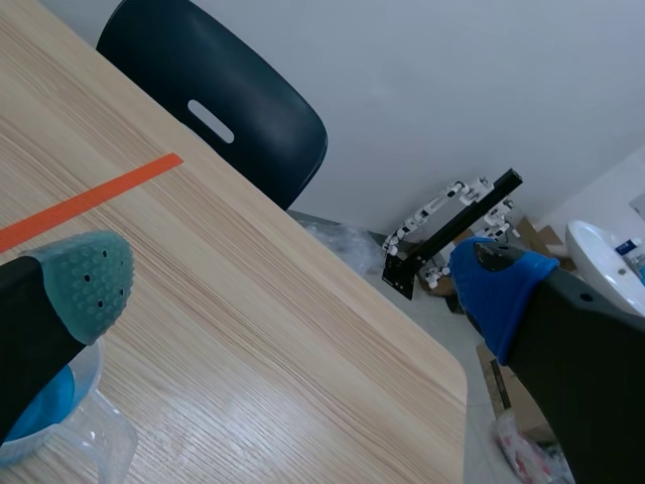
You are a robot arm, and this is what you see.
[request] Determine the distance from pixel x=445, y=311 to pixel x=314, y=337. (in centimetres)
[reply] Roughly 168.8 cm.
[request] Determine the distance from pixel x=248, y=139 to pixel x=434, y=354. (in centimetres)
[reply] Roughly 47.3 cm.
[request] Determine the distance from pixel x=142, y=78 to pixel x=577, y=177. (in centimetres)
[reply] Roughly 202.7 cm.
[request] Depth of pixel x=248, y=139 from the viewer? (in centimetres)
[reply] Depth: 69.8 cm.
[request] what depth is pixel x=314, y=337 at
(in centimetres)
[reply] It's roughly 47.3 cm from the lens.
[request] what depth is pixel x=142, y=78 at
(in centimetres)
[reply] 69.3 cm from the camera.
